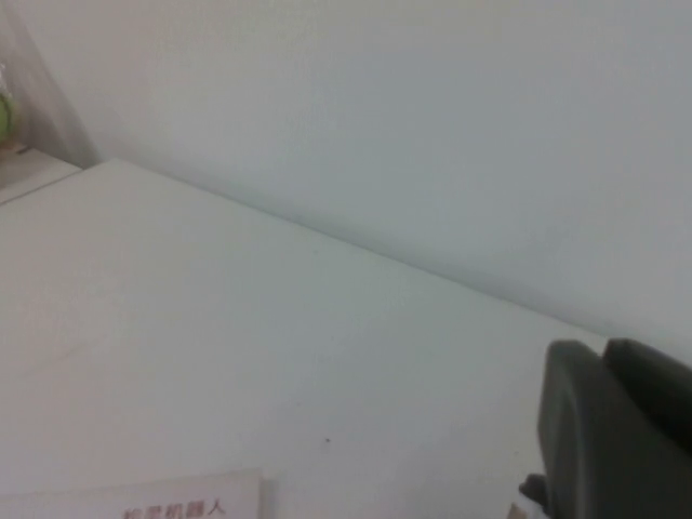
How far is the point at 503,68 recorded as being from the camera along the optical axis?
0.476 meters

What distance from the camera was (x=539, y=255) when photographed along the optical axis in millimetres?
558

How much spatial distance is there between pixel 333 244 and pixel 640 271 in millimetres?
313

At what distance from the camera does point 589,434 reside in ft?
0.273

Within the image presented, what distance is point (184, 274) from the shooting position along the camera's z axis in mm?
674

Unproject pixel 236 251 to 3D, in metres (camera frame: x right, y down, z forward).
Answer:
(-0.110, -0.017, 0.709)

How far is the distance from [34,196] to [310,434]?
1.930 ft

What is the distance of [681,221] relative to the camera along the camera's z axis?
463 mm

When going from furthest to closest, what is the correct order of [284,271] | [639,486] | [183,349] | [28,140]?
[28,140], [284,271], [183,349], [639,486]

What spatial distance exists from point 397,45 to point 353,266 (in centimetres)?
23.2

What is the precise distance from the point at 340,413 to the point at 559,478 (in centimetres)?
39.3

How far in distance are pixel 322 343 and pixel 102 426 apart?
186 millimetres

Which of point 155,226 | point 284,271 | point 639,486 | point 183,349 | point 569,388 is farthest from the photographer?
point 155,226

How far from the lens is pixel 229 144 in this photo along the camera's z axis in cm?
73.5

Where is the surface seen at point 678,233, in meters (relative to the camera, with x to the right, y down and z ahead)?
(0.243, -0.024, 0.471)

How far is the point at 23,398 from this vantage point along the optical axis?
526mm

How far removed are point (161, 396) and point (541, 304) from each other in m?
0.335

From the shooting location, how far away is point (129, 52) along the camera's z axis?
2.465 ft

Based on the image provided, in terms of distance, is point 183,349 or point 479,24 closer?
point 479,24

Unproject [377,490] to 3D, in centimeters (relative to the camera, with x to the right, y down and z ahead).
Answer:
(2.7, 14.7, 43.1)

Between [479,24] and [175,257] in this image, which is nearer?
[479,24]

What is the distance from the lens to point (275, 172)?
28.05 inches
